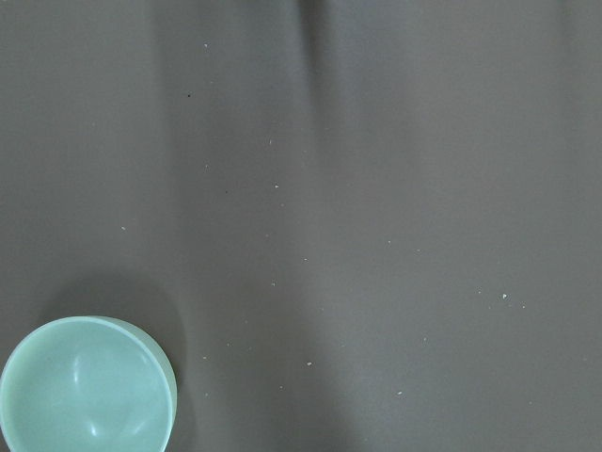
Input: Does the gap between the lens and the point at <18, 23> exceed 50 cm? Answer yes or no.
Output: no
Input: What's the depth to the point at <521, 112>, in centimetres?
Output: 34.4
Input: How far away from the viewer does the point at <475, 423> sit, in centimetres?
Output: 35.4
Input: The point at <143, 102> is how far from the camera, in centimetres?
Output: 36.6
